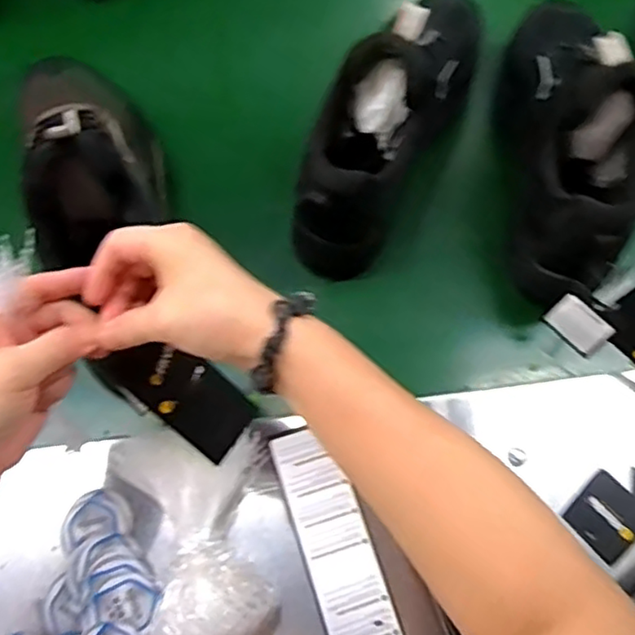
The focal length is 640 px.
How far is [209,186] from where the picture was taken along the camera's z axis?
2.063 ft

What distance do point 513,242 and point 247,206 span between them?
251mm

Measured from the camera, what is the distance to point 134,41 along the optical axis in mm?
696

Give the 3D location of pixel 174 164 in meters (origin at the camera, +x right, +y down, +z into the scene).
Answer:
(-0.139, -0.149, 0.627)

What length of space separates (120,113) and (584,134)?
0.388m

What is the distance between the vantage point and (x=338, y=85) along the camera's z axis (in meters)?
0.514

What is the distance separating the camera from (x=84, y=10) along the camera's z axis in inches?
27.44

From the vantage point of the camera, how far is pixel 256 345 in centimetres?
34.6

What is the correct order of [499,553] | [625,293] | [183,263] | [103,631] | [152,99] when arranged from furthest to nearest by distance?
[152,99] → [625,293] → [103,631] → [183,263] → [499,553]

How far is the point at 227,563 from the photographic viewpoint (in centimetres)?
42.4

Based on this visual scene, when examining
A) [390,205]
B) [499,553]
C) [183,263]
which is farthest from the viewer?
[390,205]

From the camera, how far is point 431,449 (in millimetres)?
334

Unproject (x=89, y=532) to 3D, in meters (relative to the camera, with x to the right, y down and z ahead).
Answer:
(-0.169, 0.159, 0.471)

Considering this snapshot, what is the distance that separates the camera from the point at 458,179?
640 millimetres

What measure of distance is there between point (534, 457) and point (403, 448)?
0.744ft

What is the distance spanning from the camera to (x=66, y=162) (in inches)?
17.95

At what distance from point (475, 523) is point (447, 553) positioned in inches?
0.83

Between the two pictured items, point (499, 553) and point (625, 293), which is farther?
point (625, 293)

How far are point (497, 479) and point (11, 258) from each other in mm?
293

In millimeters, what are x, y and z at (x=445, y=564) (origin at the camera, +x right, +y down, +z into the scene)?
(64, 123, 320)

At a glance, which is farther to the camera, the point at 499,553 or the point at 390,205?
the point at 390,205

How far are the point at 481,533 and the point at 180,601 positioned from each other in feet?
0.725

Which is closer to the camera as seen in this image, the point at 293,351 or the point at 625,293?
the point at 293,351
